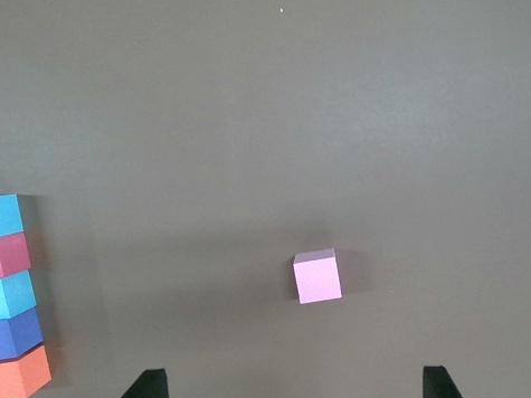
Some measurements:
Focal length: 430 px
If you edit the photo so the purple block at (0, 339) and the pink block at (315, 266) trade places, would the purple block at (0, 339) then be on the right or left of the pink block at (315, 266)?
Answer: right
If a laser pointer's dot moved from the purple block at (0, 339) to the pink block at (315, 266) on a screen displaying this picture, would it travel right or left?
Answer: right
